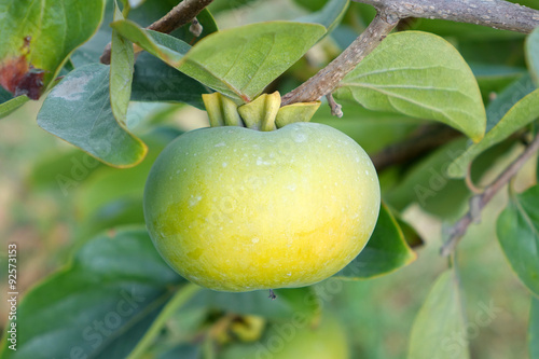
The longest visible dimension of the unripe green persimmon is seventy millimetres.
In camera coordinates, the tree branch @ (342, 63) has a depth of two hundred sixty-five millimetres.
